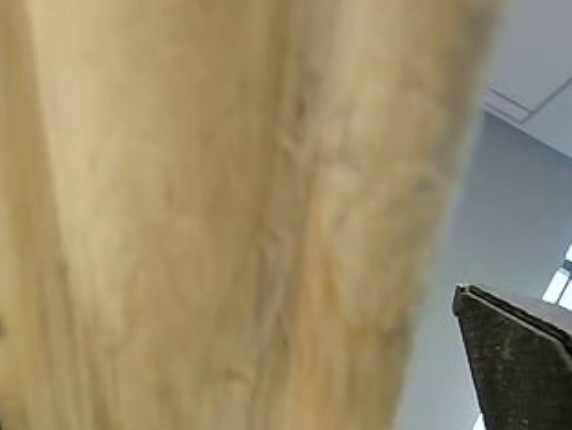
Tell me how far into the scene pixel 558,315 sits, measured from the camera. Give it in meters.
=> Somewhere near 0.075 metres.
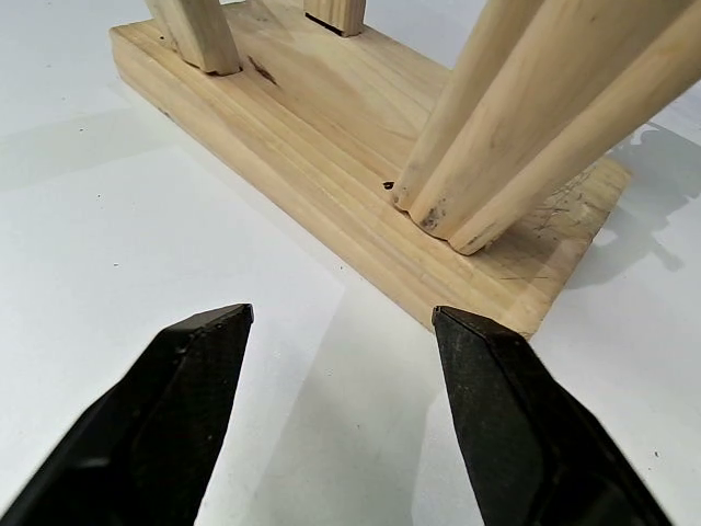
Tell me how far into the scene pixel 554,116 sits, measured from the camera. Give it in meters.
=> Somewhere near 0.079 metres.
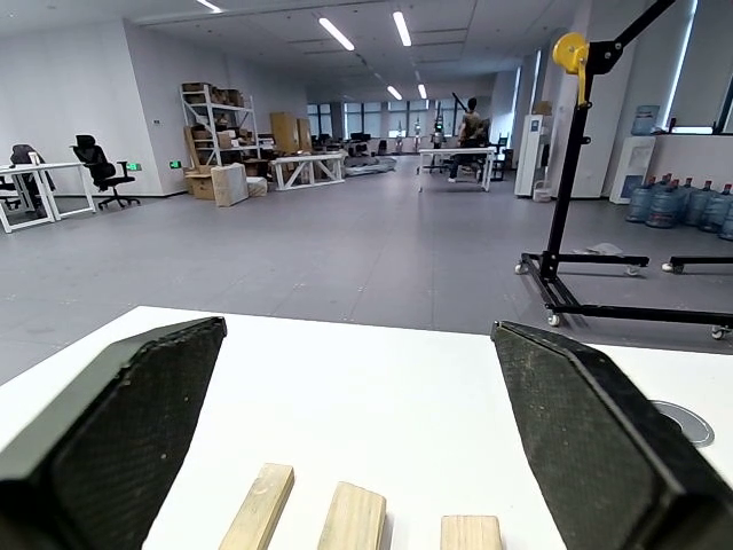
Tell me how far into the scene pixel 370,356 sits, measured from the camera. Give it in meters.
=> Somewhere near 0.427 metres.
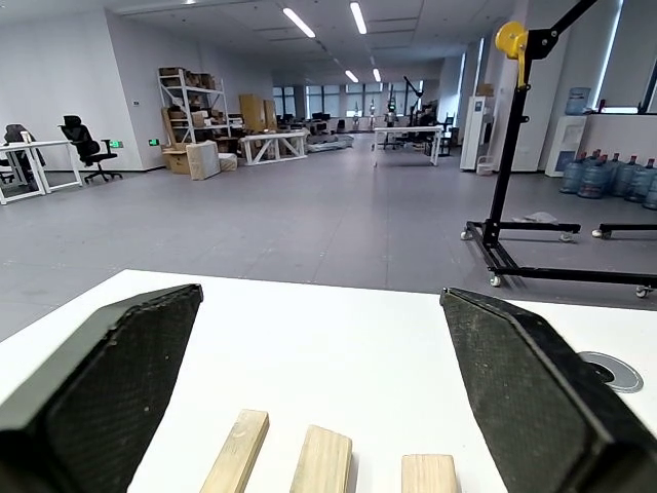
Tell me how far into the scene pixel 119,329 sits, measured from the camera. Give it in meters.
=> Somewhere near 0.062 metres.
